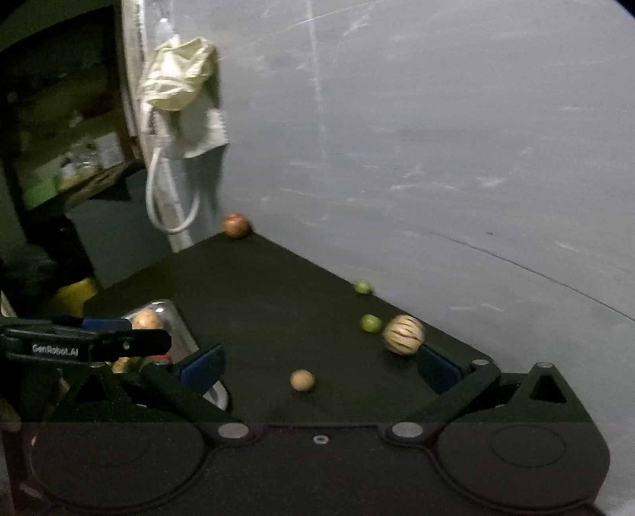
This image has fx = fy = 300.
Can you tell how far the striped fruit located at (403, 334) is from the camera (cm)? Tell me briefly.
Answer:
36.0 cm, roughly.
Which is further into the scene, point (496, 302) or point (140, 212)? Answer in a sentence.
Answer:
Point (140, 212) is further away.
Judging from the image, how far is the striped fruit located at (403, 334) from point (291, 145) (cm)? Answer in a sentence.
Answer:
That's roughly 36.6 cm.
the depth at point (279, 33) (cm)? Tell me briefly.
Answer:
Maybe 36.7 cm.
